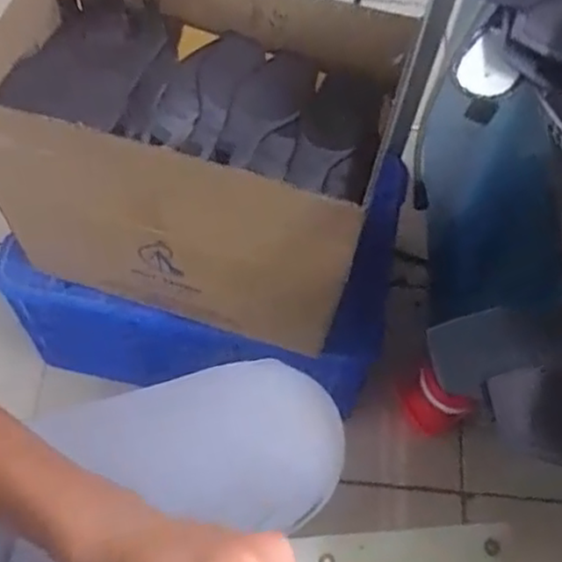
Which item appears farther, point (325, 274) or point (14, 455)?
point (325, 274)

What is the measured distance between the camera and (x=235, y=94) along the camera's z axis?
2.763 feet

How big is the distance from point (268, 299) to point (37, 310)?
16.04 inches

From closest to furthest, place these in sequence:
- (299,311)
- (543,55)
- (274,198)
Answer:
1. (543,55)
2. (274,198)
3. (299,311)

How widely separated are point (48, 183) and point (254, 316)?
0.31 m

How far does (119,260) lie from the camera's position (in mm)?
914

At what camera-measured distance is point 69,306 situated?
1.04m

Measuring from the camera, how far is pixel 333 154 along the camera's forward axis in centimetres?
83.8

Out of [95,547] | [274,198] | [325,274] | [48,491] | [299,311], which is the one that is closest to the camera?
[95,547]

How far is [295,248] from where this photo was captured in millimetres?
745

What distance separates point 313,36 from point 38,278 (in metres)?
0.52

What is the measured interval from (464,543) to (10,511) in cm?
34.5

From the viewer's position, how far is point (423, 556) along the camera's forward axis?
523 mm

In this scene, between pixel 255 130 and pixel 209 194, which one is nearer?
pixel 209 194

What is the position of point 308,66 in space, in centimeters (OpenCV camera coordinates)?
(3.4, -27.2, 89.3)

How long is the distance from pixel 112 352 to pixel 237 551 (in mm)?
878

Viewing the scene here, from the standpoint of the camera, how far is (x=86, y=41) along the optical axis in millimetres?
843

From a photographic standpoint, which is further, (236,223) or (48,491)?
(236,223)

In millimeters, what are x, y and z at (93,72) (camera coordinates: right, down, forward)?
(-223, -247, 830)

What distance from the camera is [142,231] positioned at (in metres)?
0.83

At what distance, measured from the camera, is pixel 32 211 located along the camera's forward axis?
2.859 feet

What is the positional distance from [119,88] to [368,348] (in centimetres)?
50.1

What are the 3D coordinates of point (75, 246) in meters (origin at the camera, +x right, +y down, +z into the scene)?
(-0.272, -0.046, 0.921)
